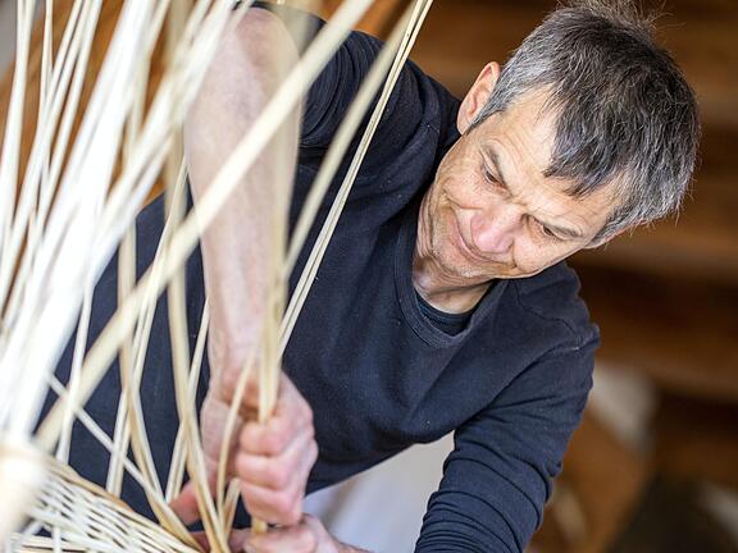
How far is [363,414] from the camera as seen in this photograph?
115 cm

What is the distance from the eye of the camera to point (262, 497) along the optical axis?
2.10ft

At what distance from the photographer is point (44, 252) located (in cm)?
51

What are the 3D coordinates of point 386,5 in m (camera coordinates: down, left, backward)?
(-0.42, -0.03, -1.74)

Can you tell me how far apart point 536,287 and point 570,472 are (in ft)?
8.19

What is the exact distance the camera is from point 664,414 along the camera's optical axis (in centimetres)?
449

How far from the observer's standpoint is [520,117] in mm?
969

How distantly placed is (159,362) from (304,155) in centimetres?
27

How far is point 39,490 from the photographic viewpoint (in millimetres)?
660

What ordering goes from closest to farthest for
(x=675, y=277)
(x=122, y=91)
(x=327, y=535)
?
1. (x=122, y=91)
2. (x=327, y=535)
3. (x=675, y=277)

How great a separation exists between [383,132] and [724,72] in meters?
1.37

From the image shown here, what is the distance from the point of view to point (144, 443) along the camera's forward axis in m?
0.64

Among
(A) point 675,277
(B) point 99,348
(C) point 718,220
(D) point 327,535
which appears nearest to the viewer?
(B) point 99,348

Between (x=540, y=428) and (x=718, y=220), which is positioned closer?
(x=540, y=428)

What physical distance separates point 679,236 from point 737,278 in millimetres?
380

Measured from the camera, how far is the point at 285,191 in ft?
1.74

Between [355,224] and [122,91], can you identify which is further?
[355,224]

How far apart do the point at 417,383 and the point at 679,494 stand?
3.91 metres

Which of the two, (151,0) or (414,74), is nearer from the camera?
(151,0)

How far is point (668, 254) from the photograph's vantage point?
279cm

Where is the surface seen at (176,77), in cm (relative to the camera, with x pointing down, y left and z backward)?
(-9, 9, -51)

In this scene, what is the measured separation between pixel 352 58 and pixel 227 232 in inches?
14.8

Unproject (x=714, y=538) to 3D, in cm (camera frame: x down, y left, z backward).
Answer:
(111, -146, -481)
